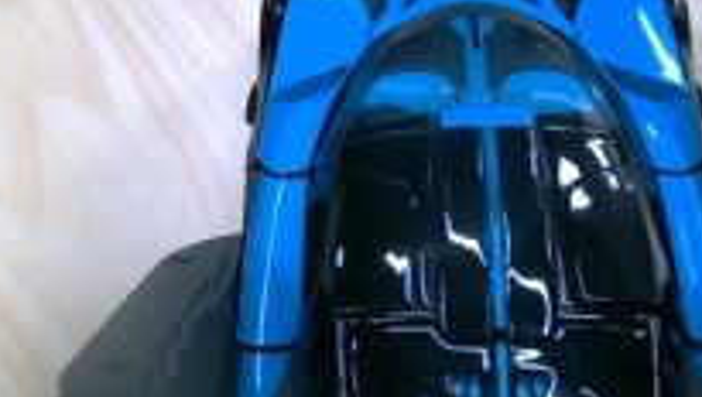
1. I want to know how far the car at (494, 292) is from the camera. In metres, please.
0.069 metres
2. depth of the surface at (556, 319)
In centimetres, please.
6.7 centimetres
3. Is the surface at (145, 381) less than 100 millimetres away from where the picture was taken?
yep
